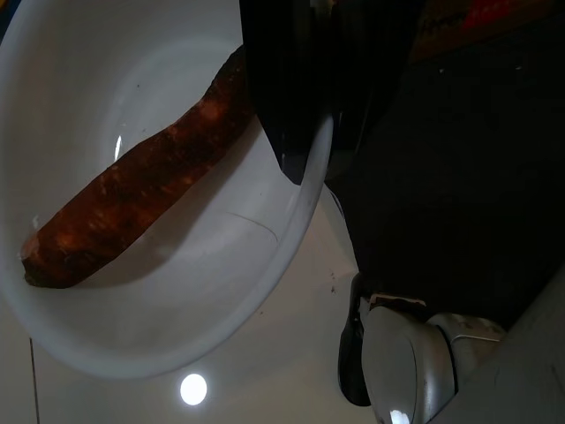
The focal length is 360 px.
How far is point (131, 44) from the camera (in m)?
0.151
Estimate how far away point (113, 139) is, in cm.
16.0
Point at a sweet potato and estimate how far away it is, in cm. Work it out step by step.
Position in the image: (132, 190)
Edge pixels: (125, 153), (172, 205)
Span in pixels = √((172 - 125)² + (205 - 153)²) = 70 px
Physical span ≈ 2.7 cm
Depth = focal length × physical span / span in pixels = 360 × 2.7 / 70 = 13.9 cm
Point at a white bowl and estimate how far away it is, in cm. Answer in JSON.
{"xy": [159, 266], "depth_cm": 14.0}
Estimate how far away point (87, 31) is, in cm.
14.8
